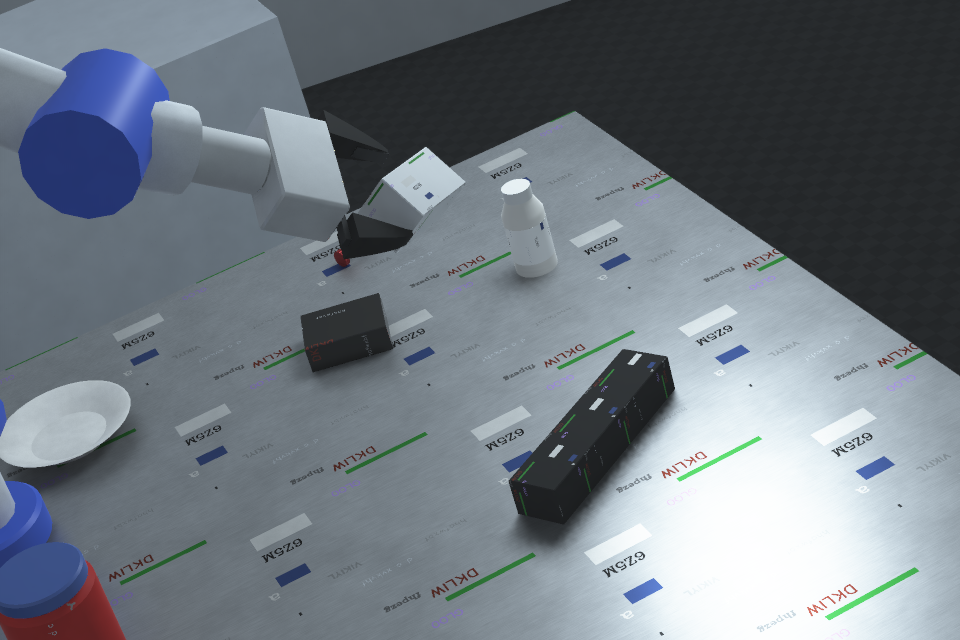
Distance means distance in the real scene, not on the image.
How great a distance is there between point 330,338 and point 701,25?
8.753 ft

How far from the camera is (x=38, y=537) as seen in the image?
1.848m

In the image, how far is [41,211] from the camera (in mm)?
3309

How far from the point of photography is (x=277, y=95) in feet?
11.177

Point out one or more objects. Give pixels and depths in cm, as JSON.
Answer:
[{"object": "box", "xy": [414, 194], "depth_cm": 159.2}]

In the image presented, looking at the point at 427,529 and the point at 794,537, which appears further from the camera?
the point at 427,529

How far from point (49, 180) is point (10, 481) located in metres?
0.538

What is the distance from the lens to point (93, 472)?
194.4cm

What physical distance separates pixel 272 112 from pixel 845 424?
56.4cm

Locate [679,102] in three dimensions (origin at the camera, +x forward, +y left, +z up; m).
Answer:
(4.203, -0.422, 0.460)

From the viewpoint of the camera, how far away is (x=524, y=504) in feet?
5.620

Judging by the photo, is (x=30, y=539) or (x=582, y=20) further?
(x=582, y=20)

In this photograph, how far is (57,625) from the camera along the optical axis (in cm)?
158.4

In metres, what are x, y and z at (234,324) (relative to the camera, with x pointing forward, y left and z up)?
(2.113, 0.261, -0.005)

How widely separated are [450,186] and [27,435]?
0.627 m

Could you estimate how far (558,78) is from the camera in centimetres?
443.8

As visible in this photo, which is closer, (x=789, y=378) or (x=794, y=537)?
(x=794, y=537)

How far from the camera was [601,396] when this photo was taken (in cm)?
177.4
